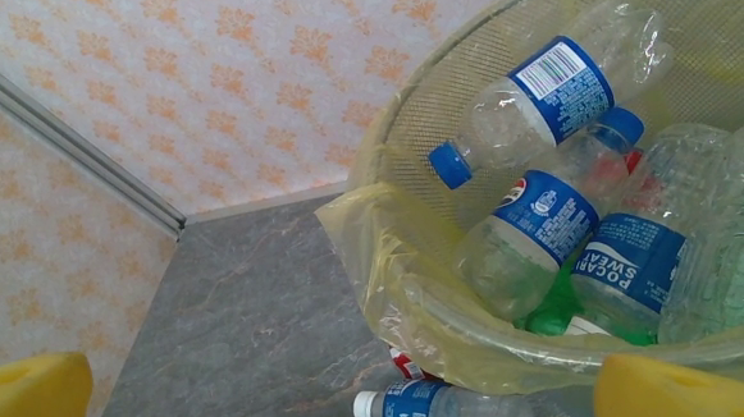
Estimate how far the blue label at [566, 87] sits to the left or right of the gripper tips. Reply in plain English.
Taken left-right from the claw, the blue label at [566, 87] is located 13cm right.
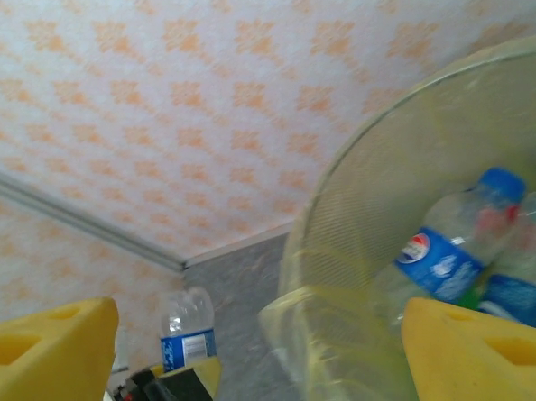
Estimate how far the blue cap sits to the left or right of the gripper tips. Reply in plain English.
Taken left-right from the claw, the blue cap is located 20cm right.
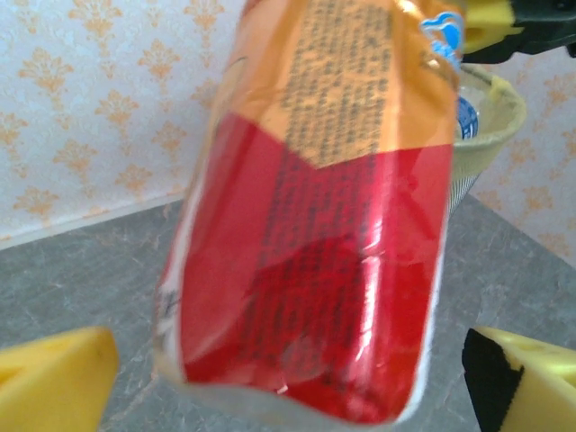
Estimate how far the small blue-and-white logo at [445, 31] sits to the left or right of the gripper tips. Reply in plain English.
Taken left-right from the claw, the small blue-and-white logo at [445, 31] is located 3cm right.
